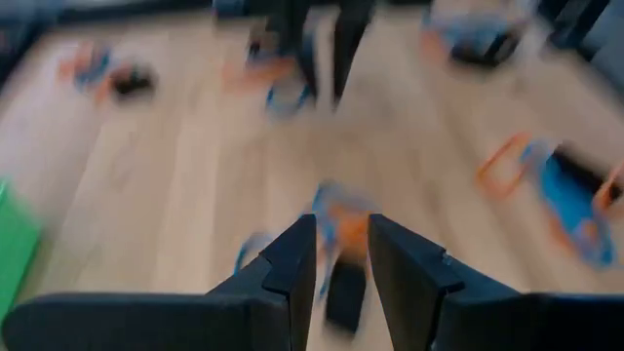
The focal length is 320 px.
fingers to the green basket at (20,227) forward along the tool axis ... 13 cm.
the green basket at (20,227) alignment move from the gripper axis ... 25 cm to the left / 7 cm down.
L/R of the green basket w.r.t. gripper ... Left.
